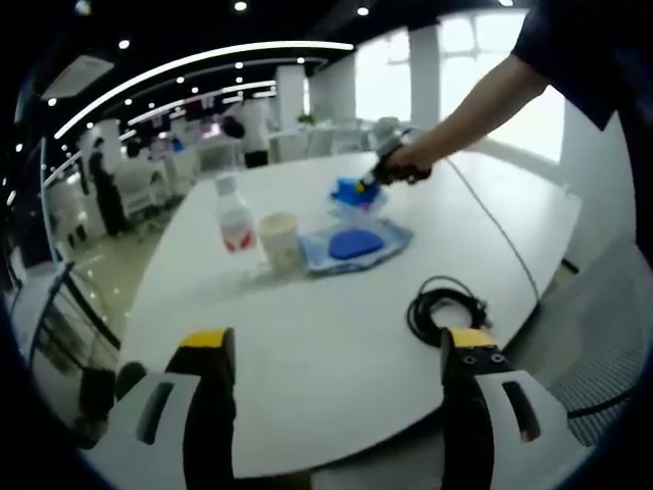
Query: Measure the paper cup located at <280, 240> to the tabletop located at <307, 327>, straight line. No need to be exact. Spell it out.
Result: fourteen centimetres
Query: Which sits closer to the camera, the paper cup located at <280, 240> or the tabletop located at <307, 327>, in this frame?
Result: the tabletop
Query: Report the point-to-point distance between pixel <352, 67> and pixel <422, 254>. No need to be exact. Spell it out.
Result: five hundred ten centimetres
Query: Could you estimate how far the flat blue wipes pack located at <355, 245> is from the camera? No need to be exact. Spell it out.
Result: forty centimetres
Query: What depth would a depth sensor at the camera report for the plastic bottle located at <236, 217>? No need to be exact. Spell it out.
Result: twenty-nine centimetres
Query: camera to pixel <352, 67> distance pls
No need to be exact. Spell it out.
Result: three hundred seventy-one centimetres
